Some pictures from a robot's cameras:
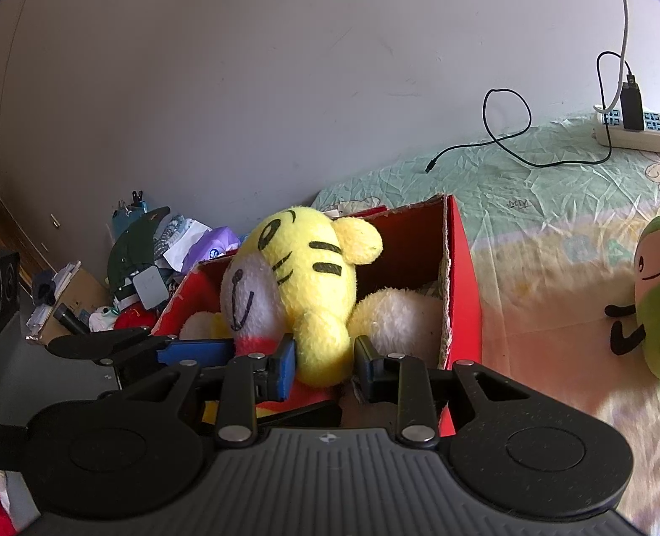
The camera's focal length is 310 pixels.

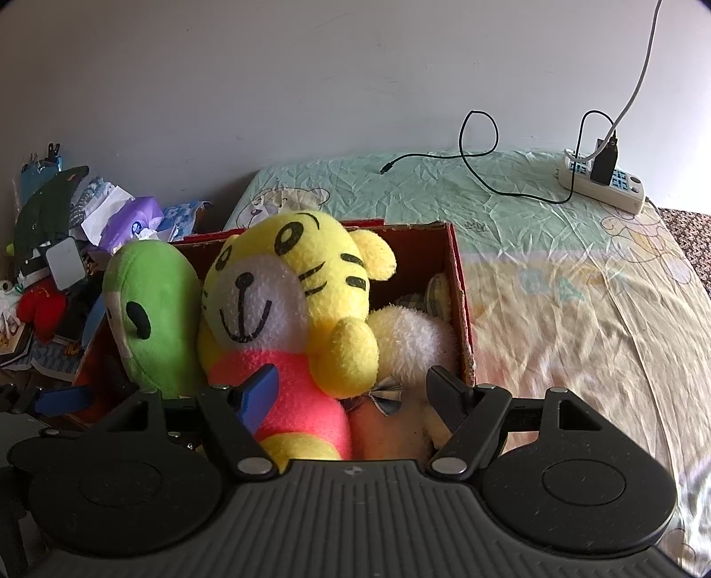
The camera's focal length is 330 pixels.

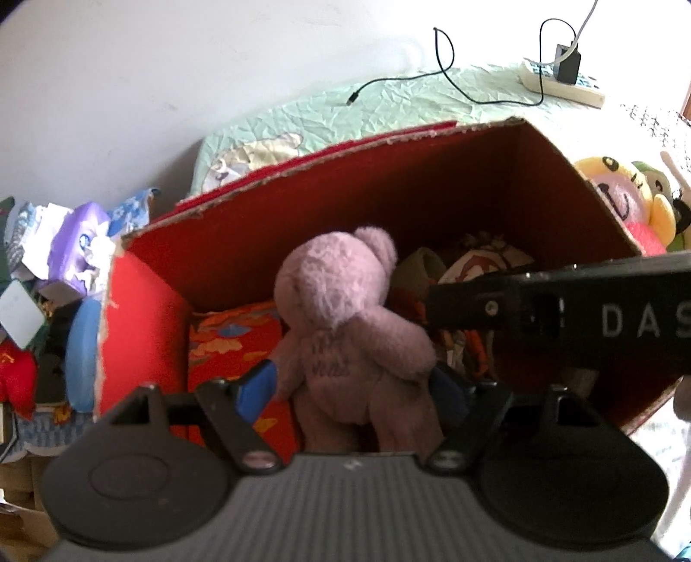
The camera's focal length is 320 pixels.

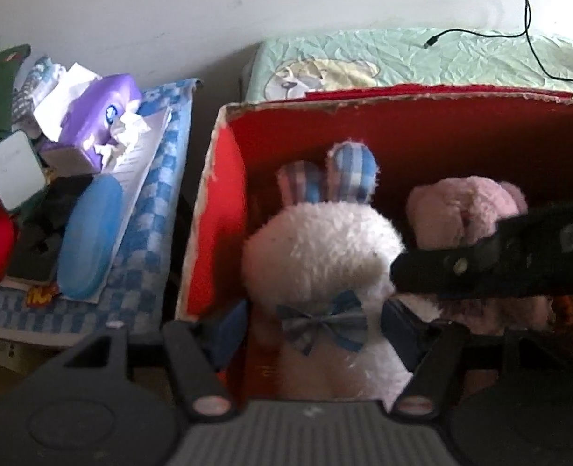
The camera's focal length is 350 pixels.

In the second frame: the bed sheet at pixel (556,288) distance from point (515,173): 26.1 centimetres.
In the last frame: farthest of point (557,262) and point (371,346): Point (371,346).
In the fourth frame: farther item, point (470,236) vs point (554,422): Point (470,236).
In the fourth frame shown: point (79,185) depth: 39.1 centimetres.
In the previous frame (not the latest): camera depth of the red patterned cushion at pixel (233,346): 21.2 centimetres.
